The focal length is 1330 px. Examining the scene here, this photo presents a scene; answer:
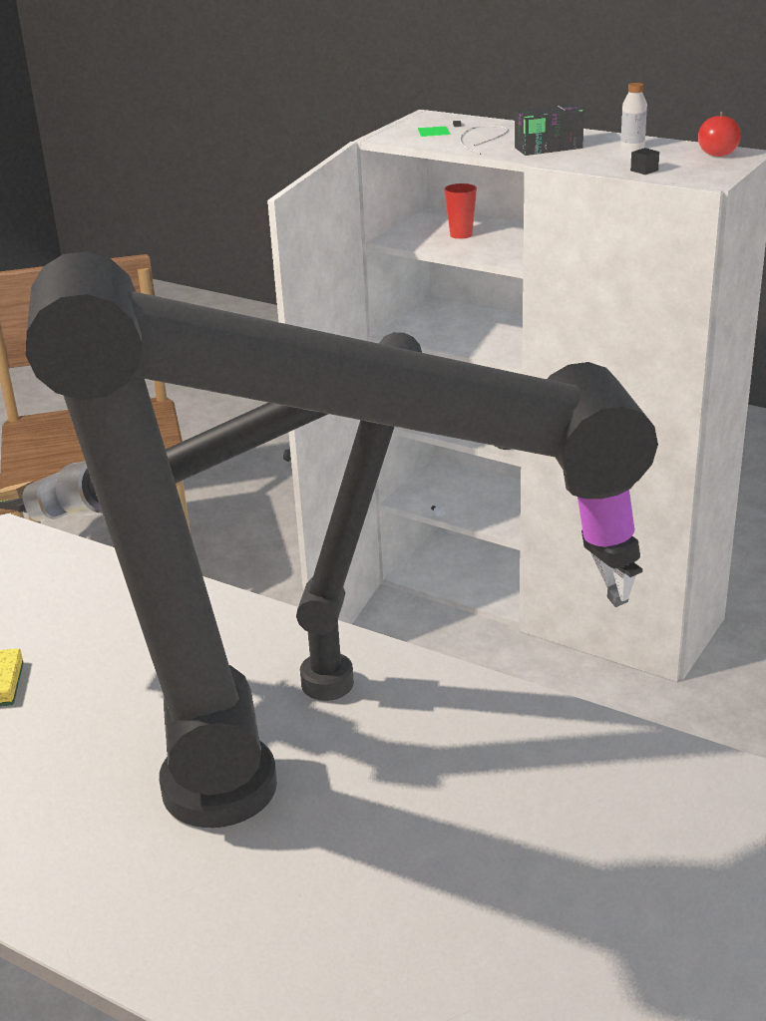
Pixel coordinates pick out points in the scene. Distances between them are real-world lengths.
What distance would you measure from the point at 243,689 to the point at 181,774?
12.8cm

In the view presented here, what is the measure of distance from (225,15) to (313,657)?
354.6 cm

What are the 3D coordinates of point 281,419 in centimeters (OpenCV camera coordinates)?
(-11.7, -10.5, 153.6)

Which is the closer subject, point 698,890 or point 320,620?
point 698,890

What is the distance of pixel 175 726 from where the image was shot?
1.552 m

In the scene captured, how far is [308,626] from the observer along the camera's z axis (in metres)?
1.731

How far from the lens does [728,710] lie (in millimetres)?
3031

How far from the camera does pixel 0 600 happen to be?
2027 mm

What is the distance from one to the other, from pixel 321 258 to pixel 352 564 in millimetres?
819

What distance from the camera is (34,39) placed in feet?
17.201

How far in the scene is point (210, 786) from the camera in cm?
157.1

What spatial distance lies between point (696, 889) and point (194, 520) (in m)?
2.556

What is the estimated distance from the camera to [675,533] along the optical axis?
115.39 inches

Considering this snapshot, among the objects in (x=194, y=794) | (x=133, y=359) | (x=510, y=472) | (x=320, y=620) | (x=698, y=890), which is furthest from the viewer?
(x=510, y=472)

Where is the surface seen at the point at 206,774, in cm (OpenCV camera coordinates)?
(-20.6, 30.9, 156.0)

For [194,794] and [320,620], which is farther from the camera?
[320,620]

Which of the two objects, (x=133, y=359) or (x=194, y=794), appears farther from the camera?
(x=194, y=794)

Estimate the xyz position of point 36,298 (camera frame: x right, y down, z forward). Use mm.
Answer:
(-334, -204, 1286)

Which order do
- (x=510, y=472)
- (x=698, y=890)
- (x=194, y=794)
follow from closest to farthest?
1. (x=698, y=890)
2. (x=194, y=794)
3. (x=510, y=472)

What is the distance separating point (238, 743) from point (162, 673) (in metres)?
0.123

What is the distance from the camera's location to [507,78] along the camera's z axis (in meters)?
4.237

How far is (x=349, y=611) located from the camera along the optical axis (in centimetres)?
334.3

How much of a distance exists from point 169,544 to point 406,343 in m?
0.363
